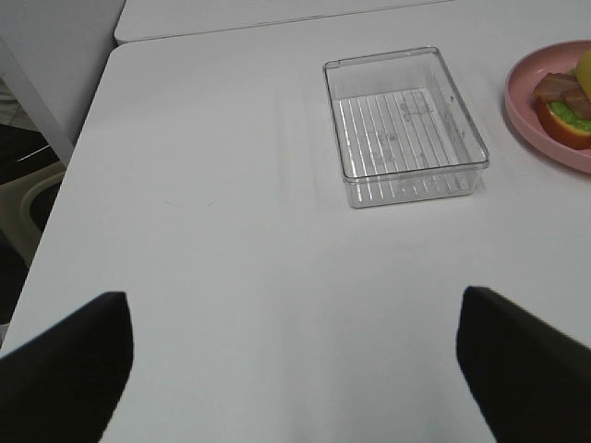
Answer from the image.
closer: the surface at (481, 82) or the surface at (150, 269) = The surface at (150, 269).
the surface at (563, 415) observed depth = 3 inches.
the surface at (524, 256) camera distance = 16 inches.
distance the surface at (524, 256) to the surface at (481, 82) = 10 inches.
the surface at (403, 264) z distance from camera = 16 inches.
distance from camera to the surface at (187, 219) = 18 inches.
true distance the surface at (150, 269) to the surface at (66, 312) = 3 inches.
